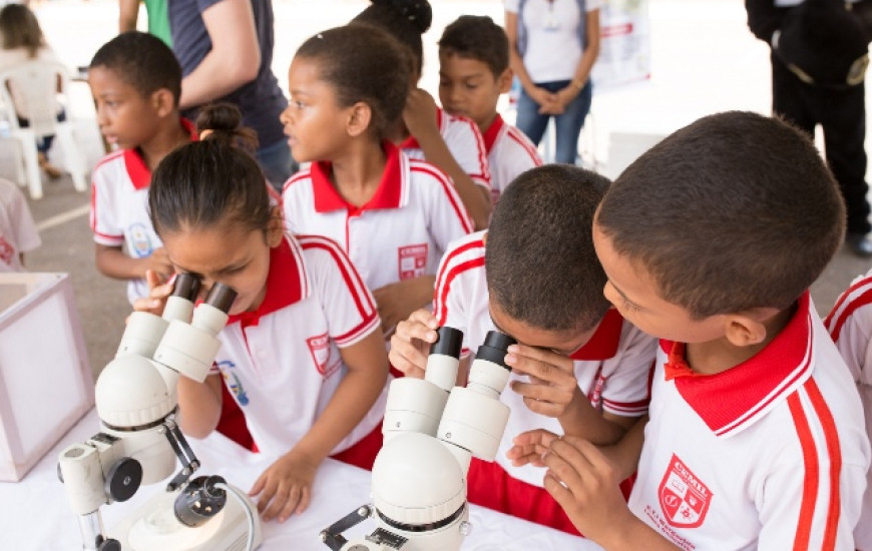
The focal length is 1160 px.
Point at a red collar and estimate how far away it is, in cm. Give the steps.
Location: (747, 378)
Opposite edges: (689, 404), (811, 346)
Size in the image = sqrt((811 - 689)^2 + (404 - 346)^2) = 135 px
True size: about 14.8 cm
Depth = focal length * true size / size in the image = 1160 * 14.8 / 135 = 127.2 cm
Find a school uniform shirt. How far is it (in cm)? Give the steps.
Location: (592, 362)
Opposite edges: (436, 280), (642, 414)
Size in the image = sqrt((642 - 436)^2 + (414 - 280)^2) = 246 px
True size: about 33.1 cm
Depth = focal length * true size / size in the image = 1160 * 33.1 / 246 = 156.1 cm
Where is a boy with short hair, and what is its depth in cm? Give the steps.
Location: (546, 330)
Opposite edges: (528, 170), (549, 525)
Size in the image = sqrt((549 - 528)^2 + (525 - 170)^2) = 356 px
True size: about 42.5 cm
Depth = focal length * true size / size in the image = 1160 * 42.5 / 356 = 138.5 cm
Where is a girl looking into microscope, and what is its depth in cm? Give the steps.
Location: (273, 319)
Opposite edges: (200, 114), (309, 502)
Size in the image = sqrt((309 - 200)^2 + (502 - 114)^2) = 403 px
True size: about 58.0 cm
Depth = focal length * true size / size in the image = 1160 * 58.0 / 403 = 166.9 cm
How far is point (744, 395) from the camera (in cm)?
127.4
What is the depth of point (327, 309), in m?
1.703
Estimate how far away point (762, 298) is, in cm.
120.4
